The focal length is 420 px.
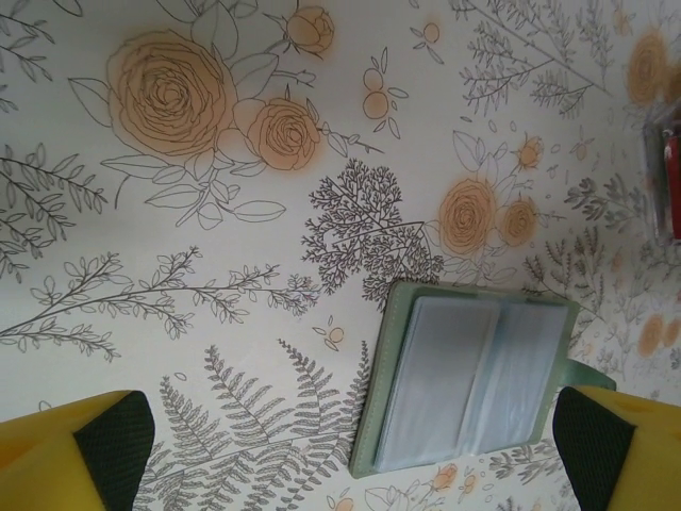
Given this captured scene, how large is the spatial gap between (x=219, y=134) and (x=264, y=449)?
135 millimetres

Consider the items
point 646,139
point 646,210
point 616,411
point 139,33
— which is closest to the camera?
point 616,411

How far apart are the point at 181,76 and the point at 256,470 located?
6.45 inches

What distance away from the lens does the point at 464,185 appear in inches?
8.24

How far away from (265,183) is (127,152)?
0.048m

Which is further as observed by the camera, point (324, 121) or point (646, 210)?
point (646, 210)

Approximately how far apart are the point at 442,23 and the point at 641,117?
7.14 inches

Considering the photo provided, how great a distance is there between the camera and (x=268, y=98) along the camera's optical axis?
0.152 m

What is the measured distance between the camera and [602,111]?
252 mm

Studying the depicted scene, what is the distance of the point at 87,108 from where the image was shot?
12.6cm

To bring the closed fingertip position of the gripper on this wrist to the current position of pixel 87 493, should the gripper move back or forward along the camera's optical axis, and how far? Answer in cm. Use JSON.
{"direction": "back", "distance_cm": 2.1}

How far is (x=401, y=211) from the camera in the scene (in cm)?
19.3

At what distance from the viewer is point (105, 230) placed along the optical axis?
13.5cm

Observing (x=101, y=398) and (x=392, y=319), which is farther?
(x=392, y=319)

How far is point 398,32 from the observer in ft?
0.565

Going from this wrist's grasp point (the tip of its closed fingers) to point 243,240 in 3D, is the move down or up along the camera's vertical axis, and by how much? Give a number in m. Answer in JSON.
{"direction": "up", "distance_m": 0.041}

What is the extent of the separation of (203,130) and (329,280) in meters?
0.079

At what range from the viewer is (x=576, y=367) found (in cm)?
28.7

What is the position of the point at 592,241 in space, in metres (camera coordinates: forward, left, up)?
(0.278, -0.167, 0.010)

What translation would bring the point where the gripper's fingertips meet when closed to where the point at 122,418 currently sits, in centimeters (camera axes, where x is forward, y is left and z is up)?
(-1.0, 4.7, 0.1)

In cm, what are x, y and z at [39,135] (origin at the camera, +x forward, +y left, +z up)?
(12.1, 9.0, 3.6)

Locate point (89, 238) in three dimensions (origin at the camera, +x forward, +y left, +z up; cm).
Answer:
(13.4, 8.3, 0.6)

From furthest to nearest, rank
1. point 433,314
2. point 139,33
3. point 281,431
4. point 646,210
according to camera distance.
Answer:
point 646,210 > point 433,314 > point 281,431 > point 139,33

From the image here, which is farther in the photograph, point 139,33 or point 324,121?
point 324,121

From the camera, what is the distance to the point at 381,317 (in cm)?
20.1

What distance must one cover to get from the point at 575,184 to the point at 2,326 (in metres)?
0.287

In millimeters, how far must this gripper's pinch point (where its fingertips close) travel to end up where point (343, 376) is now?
106
